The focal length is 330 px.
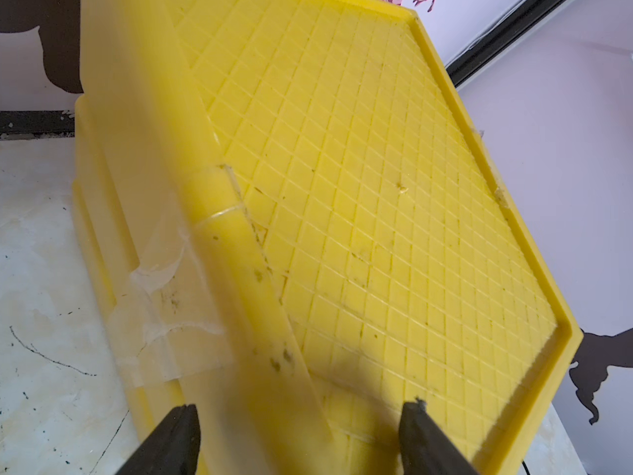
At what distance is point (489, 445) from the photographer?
0.12 meters

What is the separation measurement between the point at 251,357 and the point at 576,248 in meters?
0.70

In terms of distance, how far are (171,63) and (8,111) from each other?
29.1 centimetres

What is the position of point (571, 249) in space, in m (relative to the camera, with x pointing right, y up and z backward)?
(0.437, -0.019, -0.613)

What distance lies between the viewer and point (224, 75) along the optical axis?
0.10 metres

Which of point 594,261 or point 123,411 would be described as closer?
point 123,411

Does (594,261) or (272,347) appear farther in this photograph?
(594,261)

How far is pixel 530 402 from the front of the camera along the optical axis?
5.57 inches

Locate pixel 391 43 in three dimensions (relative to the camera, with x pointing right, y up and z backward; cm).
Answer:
(4.1, 10.1, -18.8)

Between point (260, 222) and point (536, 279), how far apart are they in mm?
170

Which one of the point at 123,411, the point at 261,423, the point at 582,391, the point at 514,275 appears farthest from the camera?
the point at 582,391

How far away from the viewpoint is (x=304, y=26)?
0.464ft

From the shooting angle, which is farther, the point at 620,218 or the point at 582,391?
the point at 582,391

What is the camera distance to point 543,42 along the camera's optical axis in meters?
0.58

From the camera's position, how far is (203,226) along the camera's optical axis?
0.08 m

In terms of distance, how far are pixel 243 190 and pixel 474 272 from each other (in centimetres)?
11.2

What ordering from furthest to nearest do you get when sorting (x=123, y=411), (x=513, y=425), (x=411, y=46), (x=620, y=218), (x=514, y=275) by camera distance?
(x=620, y=218) → (x=123, y=411) → (x=411, y=46) → (x=514, y=275) → (x=513, y=425)

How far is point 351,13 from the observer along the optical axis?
0.17 m

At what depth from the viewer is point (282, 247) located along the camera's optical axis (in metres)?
0.10

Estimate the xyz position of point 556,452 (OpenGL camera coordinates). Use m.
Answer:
(0.377, -0.320, -0.561)

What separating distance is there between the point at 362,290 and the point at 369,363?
21 mm

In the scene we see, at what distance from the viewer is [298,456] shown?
0.237 ft

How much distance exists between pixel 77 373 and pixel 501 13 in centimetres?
75.4
